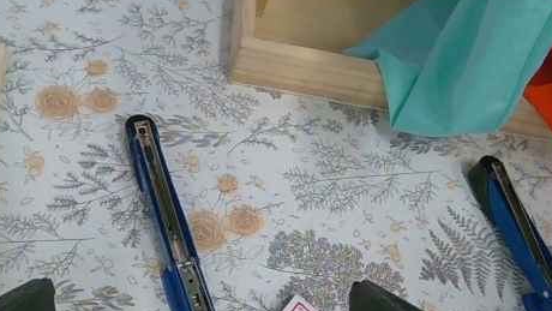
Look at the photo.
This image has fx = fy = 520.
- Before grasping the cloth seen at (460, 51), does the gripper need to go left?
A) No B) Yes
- A) No
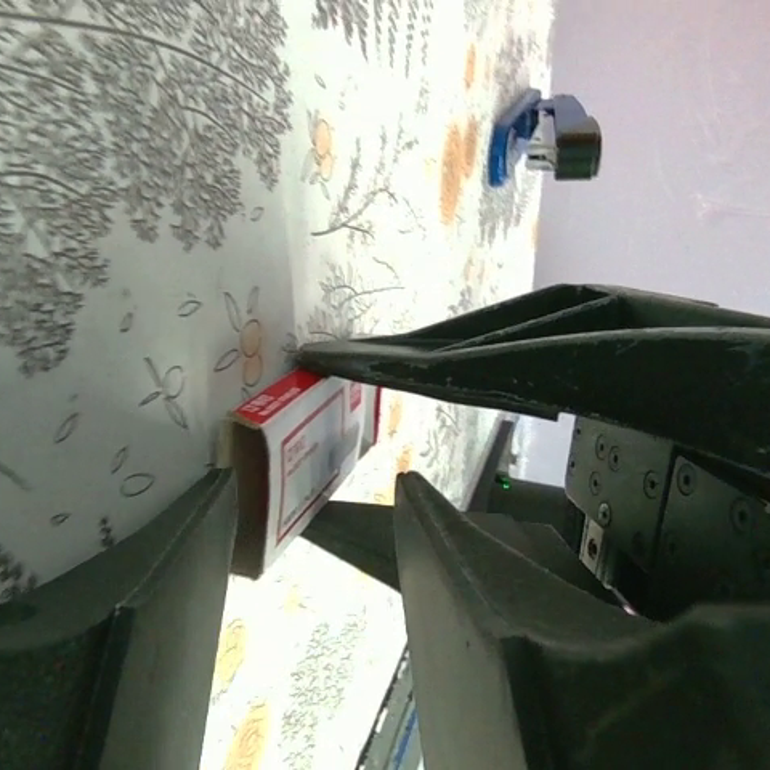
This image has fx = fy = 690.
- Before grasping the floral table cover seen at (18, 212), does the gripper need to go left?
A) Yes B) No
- A) Yes
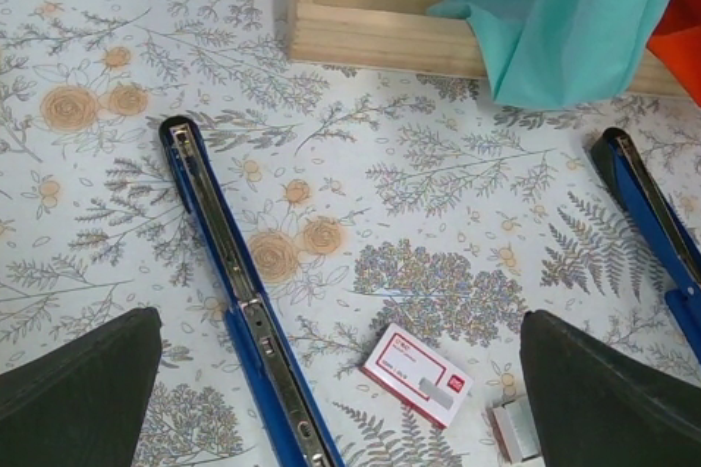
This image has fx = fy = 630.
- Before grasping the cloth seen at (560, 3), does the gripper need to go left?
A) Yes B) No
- B) No
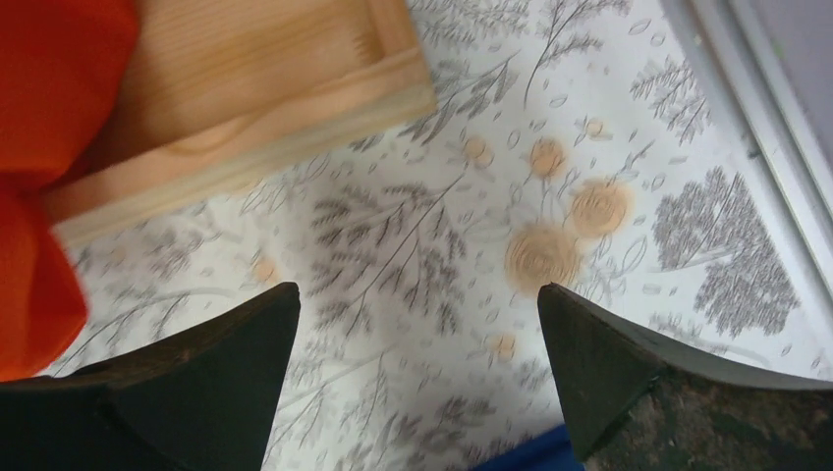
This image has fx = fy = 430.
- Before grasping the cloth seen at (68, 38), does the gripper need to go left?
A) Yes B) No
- A) Yes
